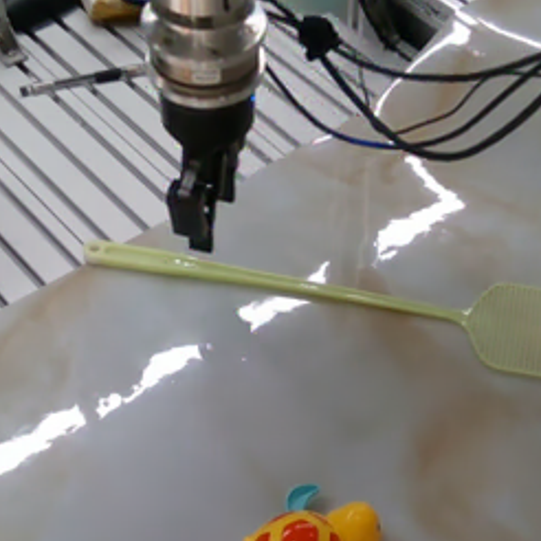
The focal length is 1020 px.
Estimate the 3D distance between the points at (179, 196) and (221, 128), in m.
0.061
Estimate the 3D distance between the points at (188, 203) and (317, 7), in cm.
24.8
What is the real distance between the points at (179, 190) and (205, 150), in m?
0.038
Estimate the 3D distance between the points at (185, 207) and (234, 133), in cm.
7.0
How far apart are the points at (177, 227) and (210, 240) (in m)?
0.048
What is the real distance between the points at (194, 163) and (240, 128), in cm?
4.6
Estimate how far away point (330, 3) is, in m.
0.571
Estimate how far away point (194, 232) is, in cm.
82.1
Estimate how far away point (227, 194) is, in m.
0.909
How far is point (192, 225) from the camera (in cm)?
82.1
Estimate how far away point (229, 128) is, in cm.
76.8
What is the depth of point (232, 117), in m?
0.761
